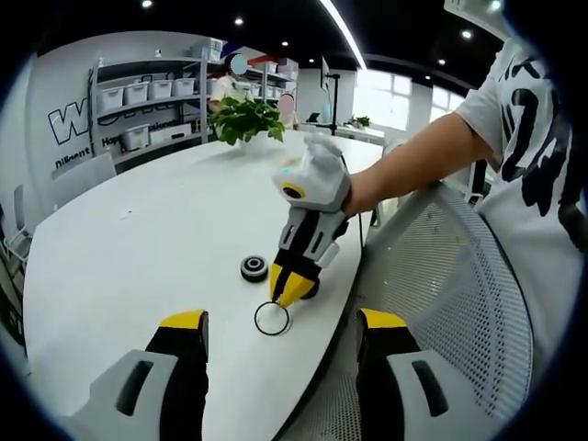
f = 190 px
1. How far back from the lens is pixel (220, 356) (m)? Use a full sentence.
The camera is separated from pixel (220, 356) by 0.181 meters.
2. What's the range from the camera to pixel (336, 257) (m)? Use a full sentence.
In camera coordinates, pixel (336, 257) has a depth of 0.337 meters.
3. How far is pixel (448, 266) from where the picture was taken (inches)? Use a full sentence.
Pixel (448, 266) is at a depth of 6.3 inches.
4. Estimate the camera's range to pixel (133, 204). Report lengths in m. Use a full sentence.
The distance from the camera to pixel (133, 204) is 0.471 meters.
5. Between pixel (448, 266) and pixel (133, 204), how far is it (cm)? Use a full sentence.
Taking depth into account, pixel (133, 204) and pixel (448, 266) are 75.4 centimeters apart.
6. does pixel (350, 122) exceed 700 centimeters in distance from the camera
no
